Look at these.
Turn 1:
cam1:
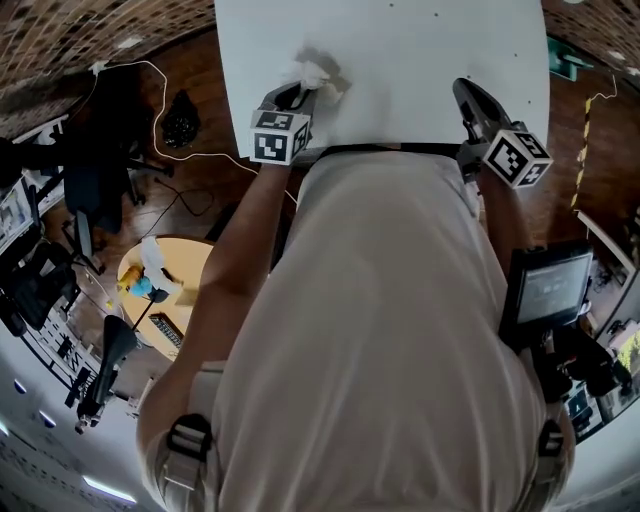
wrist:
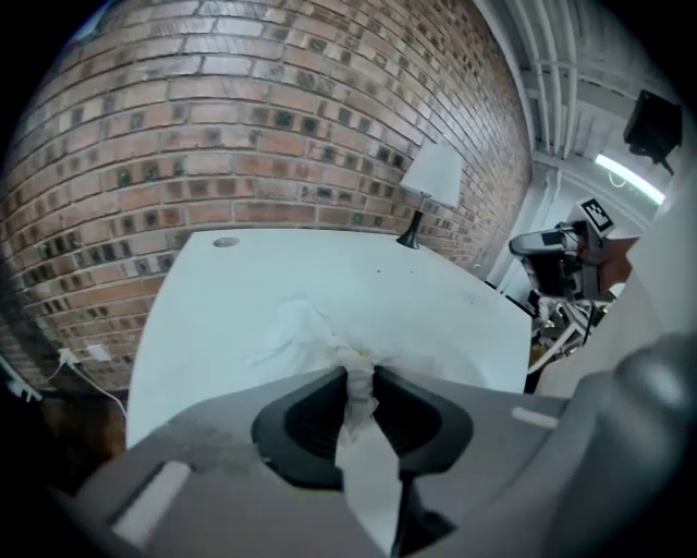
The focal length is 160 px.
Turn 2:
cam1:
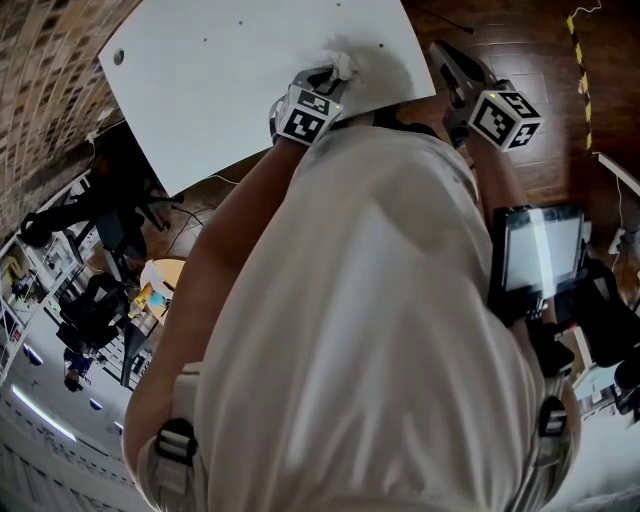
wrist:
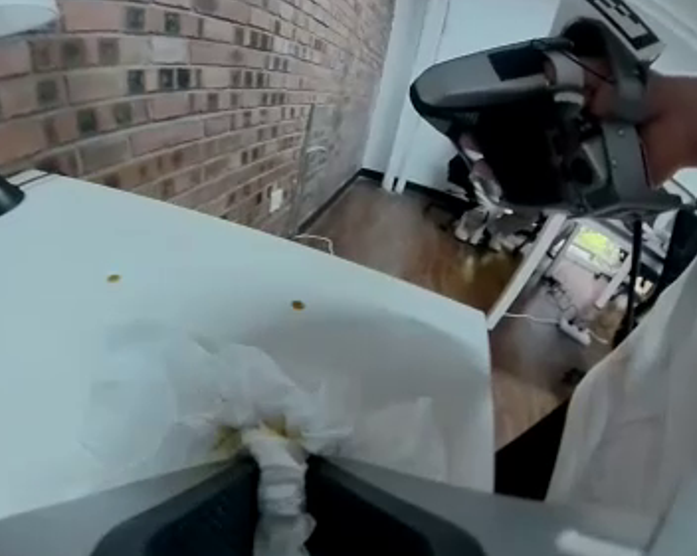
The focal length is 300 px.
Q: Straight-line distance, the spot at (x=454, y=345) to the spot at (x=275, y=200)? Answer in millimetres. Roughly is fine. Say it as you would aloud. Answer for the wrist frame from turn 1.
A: five hundred twenty millimetres
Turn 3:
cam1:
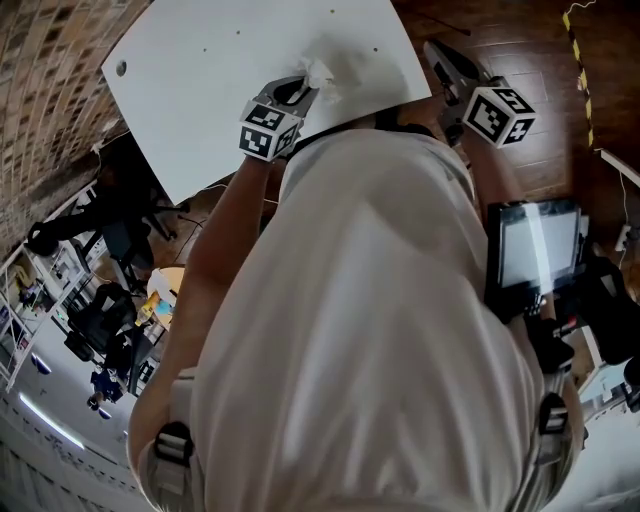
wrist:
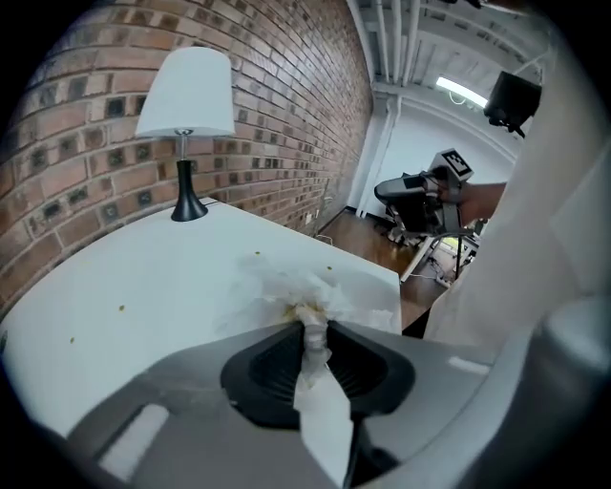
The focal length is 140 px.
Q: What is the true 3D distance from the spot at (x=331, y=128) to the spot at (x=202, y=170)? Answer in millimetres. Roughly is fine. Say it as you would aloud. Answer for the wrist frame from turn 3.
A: one thousand one hundred fifty millimetres
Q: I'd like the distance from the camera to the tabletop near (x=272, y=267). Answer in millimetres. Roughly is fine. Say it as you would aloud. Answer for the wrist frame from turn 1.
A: two hundred seventy-three millimetres
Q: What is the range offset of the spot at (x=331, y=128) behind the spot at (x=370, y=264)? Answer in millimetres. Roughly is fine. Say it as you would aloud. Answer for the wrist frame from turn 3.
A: seven hundred forty-six millimetres
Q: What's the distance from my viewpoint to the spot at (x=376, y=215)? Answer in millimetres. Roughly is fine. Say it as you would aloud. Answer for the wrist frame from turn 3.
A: two thousand eight hundred ninety-seven millimetres
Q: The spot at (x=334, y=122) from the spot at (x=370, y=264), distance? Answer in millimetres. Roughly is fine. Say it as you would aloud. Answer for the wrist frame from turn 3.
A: one thousand three hundred sixty-eight millimetres
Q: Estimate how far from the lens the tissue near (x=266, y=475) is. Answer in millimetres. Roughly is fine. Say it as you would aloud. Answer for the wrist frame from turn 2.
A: eighty-eight millimetres
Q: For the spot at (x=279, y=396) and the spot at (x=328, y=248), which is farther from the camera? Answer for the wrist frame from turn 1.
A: the spot at (x=328, y=248)
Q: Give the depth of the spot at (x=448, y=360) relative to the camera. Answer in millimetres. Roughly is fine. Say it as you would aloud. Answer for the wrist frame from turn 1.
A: one hundred ninety-one millimetres
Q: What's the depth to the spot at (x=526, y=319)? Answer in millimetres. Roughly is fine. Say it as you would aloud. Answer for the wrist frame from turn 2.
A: one thousand eight hundred sixty-three millimetres
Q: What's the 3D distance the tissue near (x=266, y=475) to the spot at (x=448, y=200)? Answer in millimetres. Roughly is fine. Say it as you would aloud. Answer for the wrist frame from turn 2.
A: three thousand two hundred thirty-two millimetres
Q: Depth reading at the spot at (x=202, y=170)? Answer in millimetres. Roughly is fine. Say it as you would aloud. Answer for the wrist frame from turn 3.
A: three hundred seventy-four millimetres
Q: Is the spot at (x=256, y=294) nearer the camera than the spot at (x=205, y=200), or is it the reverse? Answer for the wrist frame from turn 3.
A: the spot at (x=256, y=294)
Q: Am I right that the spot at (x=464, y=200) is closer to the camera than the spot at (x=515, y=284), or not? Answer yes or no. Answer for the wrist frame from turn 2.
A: no
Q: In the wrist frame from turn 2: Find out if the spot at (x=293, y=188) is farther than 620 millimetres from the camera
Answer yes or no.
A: yes
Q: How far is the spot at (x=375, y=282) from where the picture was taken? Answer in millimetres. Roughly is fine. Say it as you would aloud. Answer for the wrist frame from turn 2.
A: two hundred thirty-seven millimetres
